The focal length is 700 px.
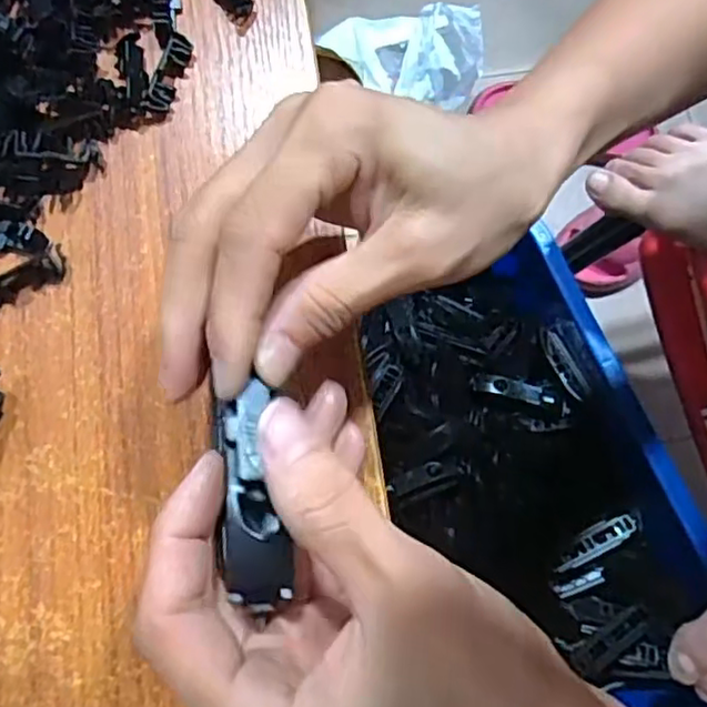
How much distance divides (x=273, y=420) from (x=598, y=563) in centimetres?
48.3

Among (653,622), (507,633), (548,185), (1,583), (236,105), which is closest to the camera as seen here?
(507,633)

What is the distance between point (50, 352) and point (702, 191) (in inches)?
15.47

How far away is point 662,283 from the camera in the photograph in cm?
55.6

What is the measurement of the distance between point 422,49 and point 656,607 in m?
0.551

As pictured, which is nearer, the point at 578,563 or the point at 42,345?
the point at 42,345

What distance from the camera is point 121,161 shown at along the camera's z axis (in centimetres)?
26.5

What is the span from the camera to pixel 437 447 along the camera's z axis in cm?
55.2

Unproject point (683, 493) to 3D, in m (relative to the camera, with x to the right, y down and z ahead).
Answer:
(0.237, 0.098, 0.524)

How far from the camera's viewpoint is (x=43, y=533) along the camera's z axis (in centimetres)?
24.6

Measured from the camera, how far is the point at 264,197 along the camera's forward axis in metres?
0.169

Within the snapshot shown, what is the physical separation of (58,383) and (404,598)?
0.157 metres

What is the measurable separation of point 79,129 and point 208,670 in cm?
19.7

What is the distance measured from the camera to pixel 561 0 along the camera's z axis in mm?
1007

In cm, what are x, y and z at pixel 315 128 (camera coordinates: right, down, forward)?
(-0.9, -5.7, 17.1)

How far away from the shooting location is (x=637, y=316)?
2.797 feet

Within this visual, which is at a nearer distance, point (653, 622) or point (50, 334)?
point (50, 334)

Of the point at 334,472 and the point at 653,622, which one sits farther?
the point at 653,622

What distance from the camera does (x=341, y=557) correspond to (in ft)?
0.528

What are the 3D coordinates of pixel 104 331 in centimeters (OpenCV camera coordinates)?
(-9.1, -0.9, 25.6)

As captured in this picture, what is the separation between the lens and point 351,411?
0.249m

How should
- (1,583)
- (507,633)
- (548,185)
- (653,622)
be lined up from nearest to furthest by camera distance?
1. (507,633)
2. (548,185)
3. (1,583)
4. (653,622)

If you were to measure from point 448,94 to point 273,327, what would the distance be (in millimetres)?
663
